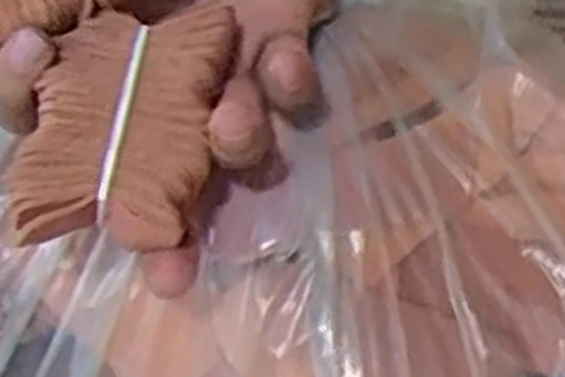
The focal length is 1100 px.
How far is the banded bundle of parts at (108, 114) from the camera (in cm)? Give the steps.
Edges: (120, 13), (122, 246)
Physical span ≈ 6.9 cm
Span in the image = √((122 − 120)² + (246 − 13)²) = 233 px
Distance from the camera = focal length × physical span / span in the image = 1100 × 6.9 / 233 = 32.6 cm
